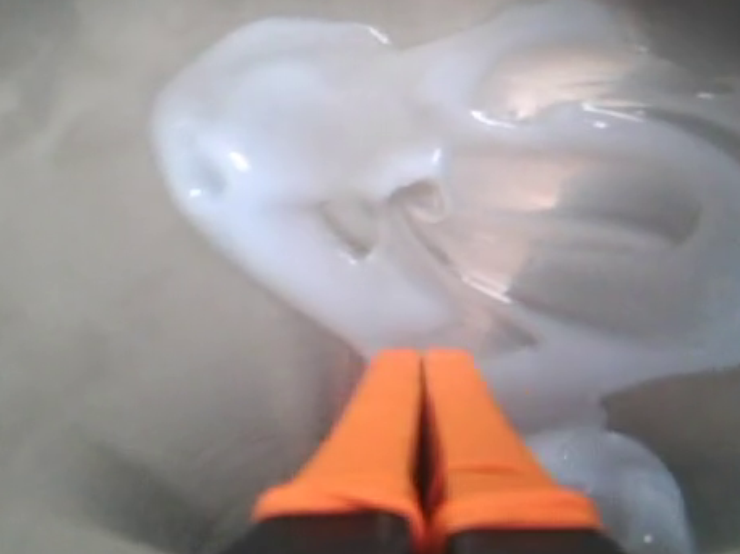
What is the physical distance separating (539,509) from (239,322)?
0.063 metres

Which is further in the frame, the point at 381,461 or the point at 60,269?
the point at 60,269

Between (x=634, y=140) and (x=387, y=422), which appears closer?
(x=387, y=422)

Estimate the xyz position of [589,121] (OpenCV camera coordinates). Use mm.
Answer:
(35, -25, 124)

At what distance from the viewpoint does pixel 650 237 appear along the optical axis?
12.4cm

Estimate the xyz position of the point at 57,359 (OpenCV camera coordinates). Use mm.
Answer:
(-48, 13, 130)

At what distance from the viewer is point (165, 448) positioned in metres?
0.129

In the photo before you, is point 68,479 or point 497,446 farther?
point 68,479

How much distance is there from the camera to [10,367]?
0.426 feet

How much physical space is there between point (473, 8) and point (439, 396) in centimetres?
6.3

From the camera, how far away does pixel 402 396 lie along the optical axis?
101 mm

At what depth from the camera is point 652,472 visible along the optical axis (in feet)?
0.409

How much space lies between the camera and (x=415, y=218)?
0.414ft

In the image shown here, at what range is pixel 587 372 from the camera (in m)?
0.125

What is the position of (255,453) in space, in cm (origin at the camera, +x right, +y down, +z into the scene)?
(-1.8, 2.7, 12.9)

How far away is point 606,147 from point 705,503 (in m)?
0.057

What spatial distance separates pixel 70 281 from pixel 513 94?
76mm

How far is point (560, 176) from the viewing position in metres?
0.125

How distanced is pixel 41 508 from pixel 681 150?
0.114 m

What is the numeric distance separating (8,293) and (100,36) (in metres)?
0.043

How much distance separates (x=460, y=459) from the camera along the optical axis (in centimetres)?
8.8
